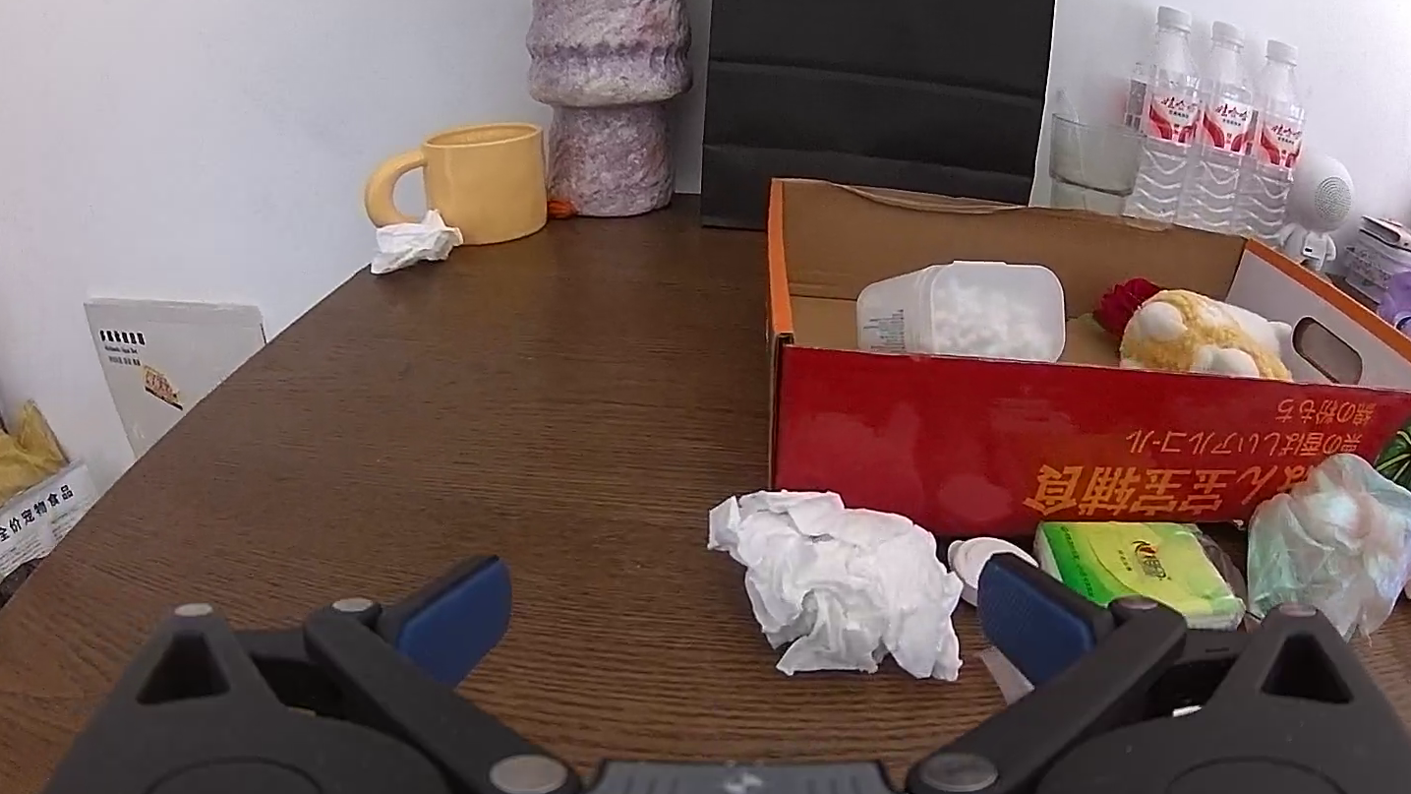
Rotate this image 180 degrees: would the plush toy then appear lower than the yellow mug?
No.

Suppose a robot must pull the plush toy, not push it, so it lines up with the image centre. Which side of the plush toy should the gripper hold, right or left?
Left.

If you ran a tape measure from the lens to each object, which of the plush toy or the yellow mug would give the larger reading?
The yellow mug.

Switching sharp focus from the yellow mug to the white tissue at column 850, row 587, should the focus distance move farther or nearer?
Nearer.

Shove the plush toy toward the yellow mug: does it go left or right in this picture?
Left.

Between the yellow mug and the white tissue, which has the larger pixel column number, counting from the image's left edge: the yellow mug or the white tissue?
The white tissue.

